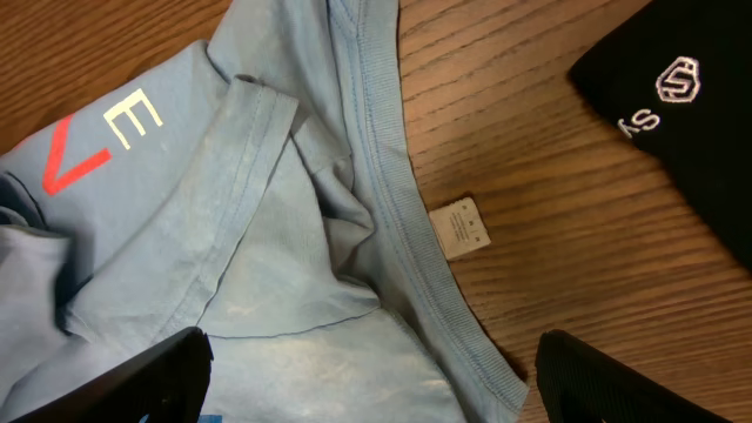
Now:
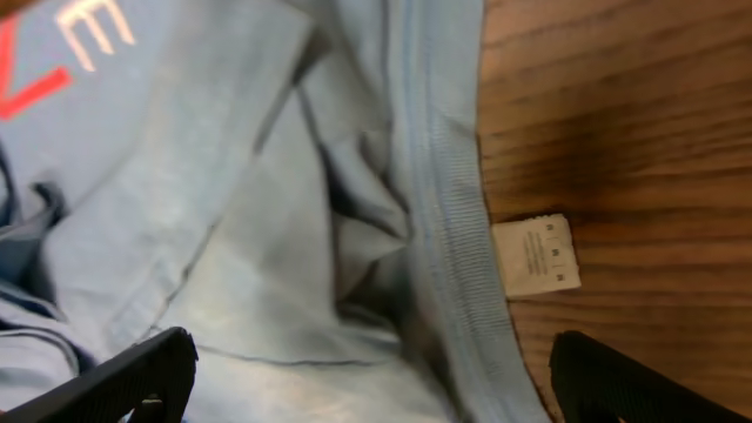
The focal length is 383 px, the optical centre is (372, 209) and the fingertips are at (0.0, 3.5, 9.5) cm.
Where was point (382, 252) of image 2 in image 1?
[359, 240]
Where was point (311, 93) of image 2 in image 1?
[300, 141]
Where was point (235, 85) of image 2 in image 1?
[254, 143]
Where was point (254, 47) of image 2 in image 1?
[267, 119]
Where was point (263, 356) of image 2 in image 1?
[284, 331]
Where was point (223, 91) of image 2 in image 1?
[248, 148]
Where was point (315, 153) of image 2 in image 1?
[308, 178]
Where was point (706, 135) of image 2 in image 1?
[538, 136]
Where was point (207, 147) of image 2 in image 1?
[233, 186]
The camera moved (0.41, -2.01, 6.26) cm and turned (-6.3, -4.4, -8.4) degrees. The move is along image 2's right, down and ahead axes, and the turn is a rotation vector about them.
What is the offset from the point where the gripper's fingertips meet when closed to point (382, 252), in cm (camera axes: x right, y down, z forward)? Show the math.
Same point in image 1: (359, 240)
Lens distortion: small
Without the rotation = (359, 240) rotated by (6.3, 4.4, 8.4) degrees = (387, 198)
Shift in y = 198 - 252 = -54 px
Pixels from centre = 198 - 209 = -11 px
Depth = (focal length · move down - pixels from centre · move ahead) / shift = (383 · (-2.01) - (-11) · 6.26) / (-54) = (-769.83 - (-68.86)) / (-54) = -700.97 / (-54) = 13.0 cm
Right of the camera = (x - centre x) · depth / focal length = (382 - 372) · 13.0 / 383 = 0.3 cm
Down from the camera = (y - centre y) · depth / focal length = (252 - 209) · 13.0 / 383 = 1.5 cm
Offset = (right, down, depth) - fingertips = (0.3, 1.5, 13.0) - (0.0, 3.5, 9.5) = (0.3, -2.0, 3.5) cm
Between the fingers? no
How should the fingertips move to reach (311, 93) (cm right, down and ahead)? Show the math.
Same point in image 1: (300, 141)
Lens distortion: small
Without the rotation = (300, 141) rotated by (6.3, 4.4, 8.4) degrees = (342, 90)
Shift in x = 342 - 311 = 31 px
Pixels from centre = 342 - 372 = -30 px
Depth = (focal length · move right - pixels from centre · move ahead) / shift = (383 · 0.41 - (-30) · 6.26) / 31 = (157.03 - (-187.8)) / 31 = 344.83 / 31 = 11.1 cm
Right of the camera = (x - centre x) · depth / focal length = (311 - 372) · 11.1 / 383 = -1.8 cm
Down from the camera = (y - centre y) · depth / focal length = (93 - 209) · 11.1 / 383 = -3.4 cm
Offset = (right, down, depth) - fingertips = (-1.8, -3.4, 11.1) - (0.0, 3.5, 9.5) = (-1.8, -6.9, 1.6) cm
Between the fingers? no
